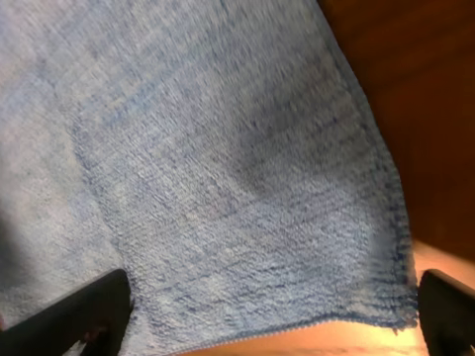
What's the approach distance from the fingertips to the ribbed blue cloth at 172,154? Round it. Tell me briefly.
Still 0.07 m.

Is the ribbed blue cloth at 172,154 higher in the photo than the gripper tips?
Yes.

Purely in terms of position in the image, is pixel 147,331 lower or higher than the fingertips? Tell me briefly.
In the image, pixel 147,331 appears lower than the fingertips.

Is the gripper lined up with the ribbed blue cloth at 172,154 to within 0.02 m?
no

